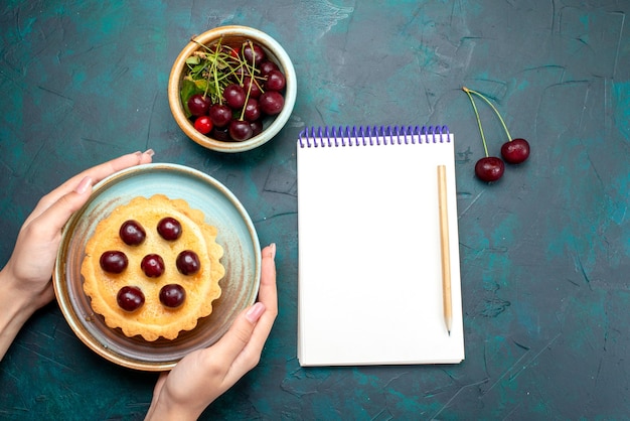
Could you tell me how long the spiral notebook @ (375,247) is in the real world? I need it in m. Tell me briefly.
Roughly 0.229 m at its longest.
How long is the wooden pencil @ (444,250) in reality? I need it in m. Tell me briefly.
Probably 0.159 m.
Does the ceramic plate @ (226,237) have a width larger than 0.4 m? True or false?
False
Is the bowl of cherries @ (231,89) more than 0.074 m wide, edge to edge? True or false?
True
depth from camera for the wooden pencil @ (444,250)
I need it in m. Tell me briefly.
Roughly 0.885 m.
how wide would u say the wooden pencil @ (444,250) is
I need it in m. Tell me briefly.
Looks like 0.006 m.
